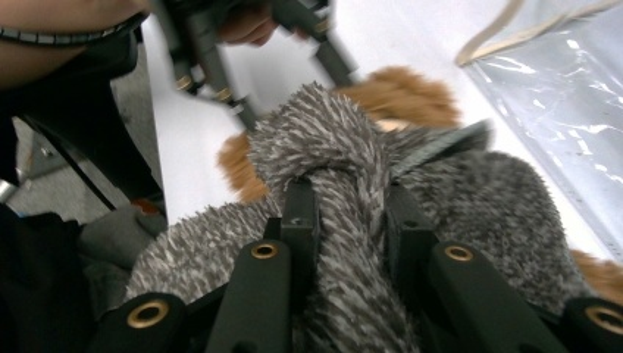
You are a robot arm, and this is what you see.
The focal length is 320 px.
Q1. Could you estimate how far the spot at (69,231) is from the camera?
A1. around 348 millimeters

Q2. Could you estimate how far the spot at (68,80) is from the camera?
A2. around 324 millimeters

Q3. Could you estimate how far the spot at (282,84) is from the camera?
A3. around 317 millimeters

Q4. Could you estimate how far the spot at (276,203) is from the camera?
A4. around 98 millimeters

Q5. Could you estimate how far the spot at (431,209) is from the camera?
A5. around 96 millimeters

